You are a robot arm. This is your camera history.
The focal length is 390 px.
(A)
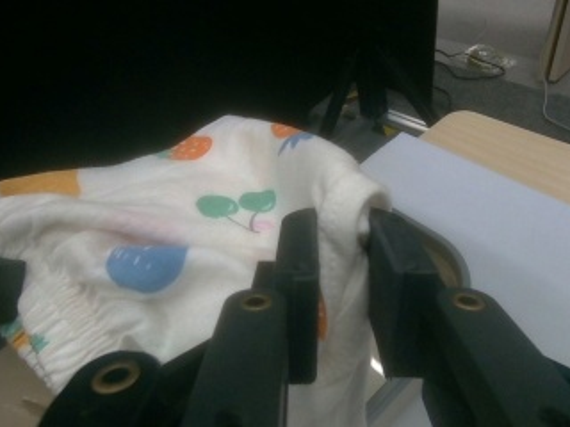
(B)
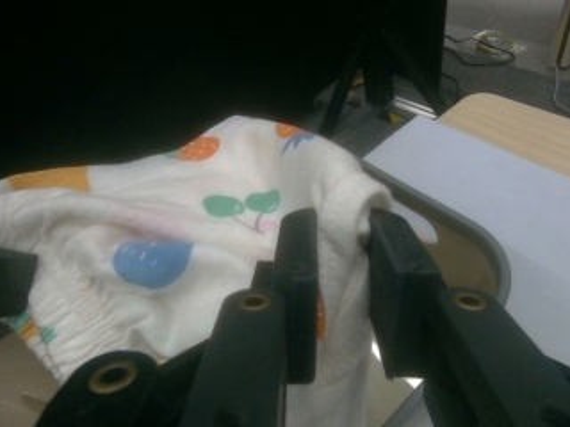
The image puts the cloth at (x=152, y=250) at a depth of 110mm.
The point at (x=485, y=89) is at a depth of 1439mm.
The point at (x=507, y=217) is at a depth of 292mm.
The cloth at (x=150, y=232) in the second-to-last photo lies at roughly 121mm from the camera.
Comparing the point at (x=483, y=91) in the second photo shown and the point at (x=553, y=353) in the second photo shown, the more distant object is the point at (x=483, y=91) in the second photo shown.
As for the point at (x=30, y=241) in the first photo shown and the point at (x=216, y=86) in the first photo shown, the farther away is the point at (x=216, y=86) in the first photo shown.
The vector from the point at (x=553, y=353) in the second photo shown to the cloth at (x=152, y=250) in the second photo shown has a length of 240mm.
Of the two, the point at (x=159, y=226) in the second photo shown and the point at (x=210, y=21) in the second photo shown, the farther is the point at (x=210, y=21) in the second photo shown.
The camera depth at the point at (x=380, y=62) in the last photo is 1365mm.
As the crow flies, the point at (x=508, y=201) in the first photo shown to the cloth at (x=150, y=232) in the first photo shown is 313mm.
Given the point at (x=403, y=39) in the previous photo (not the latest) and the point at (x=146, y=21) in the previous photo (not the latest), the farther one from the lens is the point at (x=403, y=39) in the previous photo (not the latest).
